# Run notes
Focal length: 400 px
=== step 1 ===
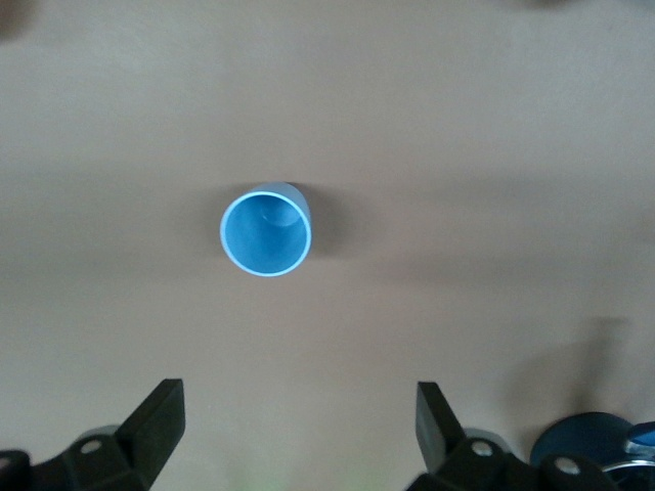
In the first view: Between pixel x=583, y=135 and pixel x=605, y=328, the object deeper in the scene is pixel x=605, y=328.
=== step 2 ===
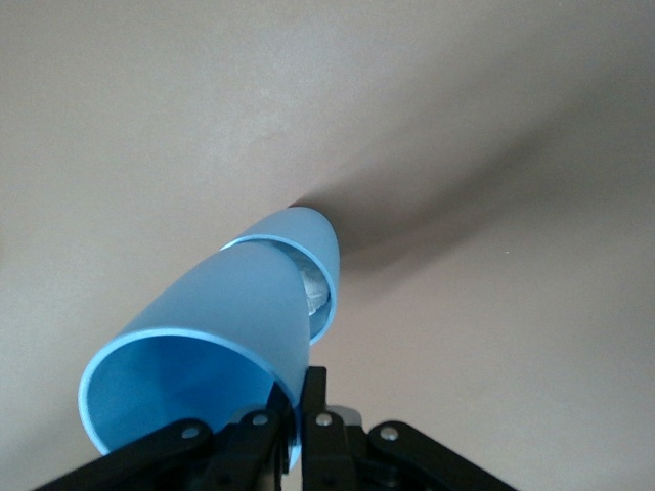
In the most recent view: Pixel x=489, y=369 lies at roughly 354 millimetres from the camera.
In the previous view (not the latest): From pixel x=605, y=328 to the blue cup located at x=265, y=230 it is 439 millimetres.
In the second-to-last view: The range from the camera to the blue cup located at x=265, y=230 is 438 millimetres.
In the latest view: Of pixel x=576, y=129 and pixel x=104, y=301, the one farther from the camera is pixel x=104, y=301.
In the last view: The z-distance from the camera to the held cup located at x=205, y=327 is 117 millimetres.
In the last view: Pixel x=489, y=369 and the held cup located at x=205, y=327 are 310 millimetres apart.
